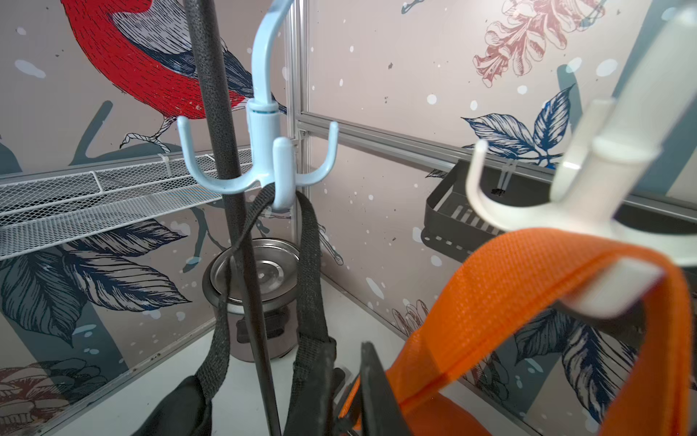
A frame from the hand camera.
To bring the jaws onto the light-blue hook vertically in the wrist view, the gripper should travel five centimetres up.
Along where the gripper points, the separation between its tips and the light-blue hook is seven centimetres.
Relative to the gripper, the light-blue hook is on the left.
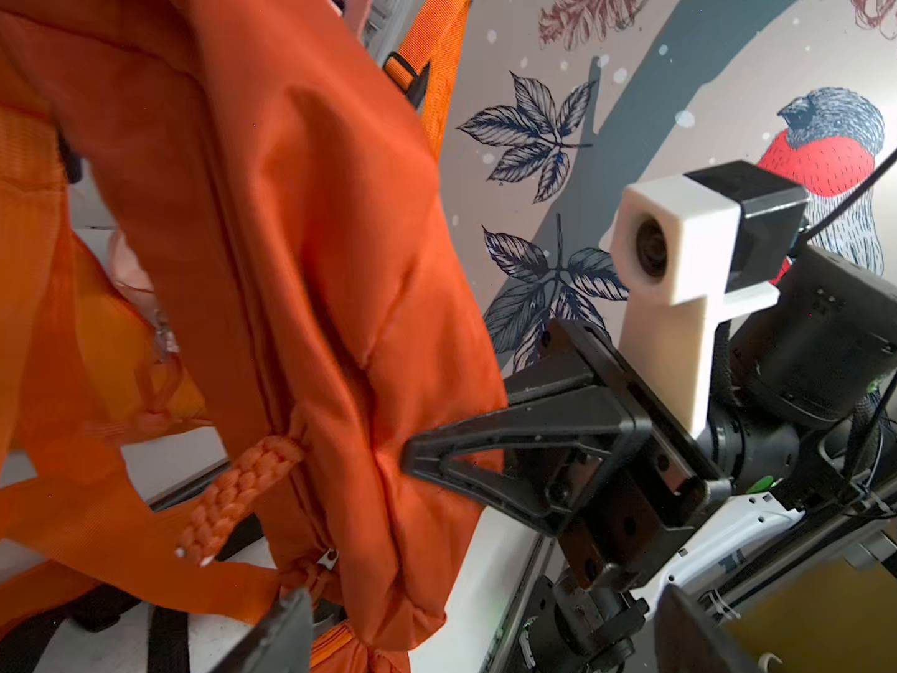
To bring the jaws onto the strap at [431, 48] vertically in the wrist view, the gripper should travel sixteen centimetres up.
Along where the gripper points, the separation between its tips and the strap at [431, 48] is thirty-nine centimetres.
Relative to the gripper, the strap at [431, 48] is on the left.
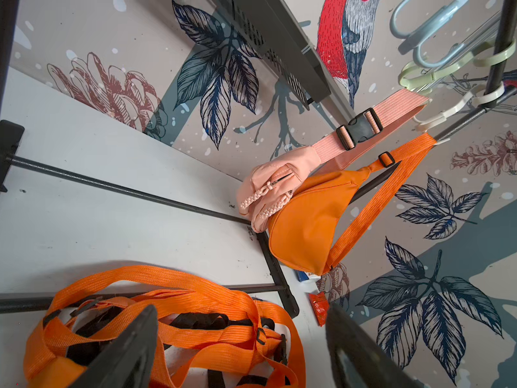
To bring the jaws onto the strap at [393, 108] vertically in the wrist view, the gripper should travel four centimetres up.
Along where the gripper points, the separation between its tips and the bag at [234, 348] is fourteen centimetres.
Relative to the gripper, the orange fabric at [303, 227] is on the right.
